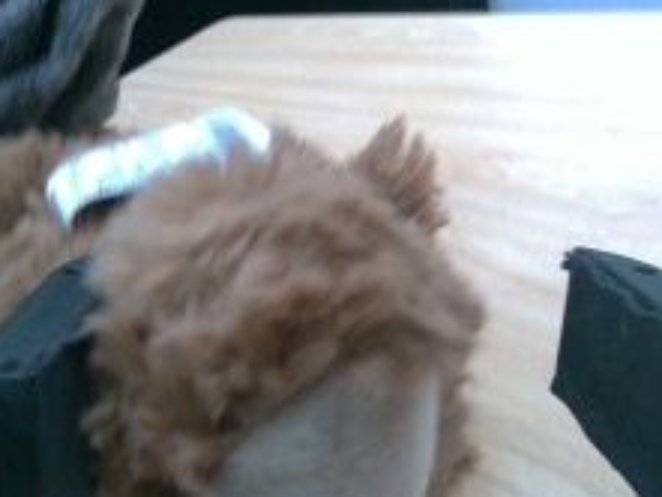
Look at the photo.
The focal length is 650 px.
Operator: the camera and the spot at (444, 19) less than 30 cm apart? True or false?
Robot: False.
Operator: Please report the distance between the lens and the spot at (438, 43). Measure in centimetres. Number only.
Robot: 52.6
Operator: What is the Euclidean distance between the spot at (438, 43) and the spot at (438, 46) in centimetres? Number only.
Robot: 0.9
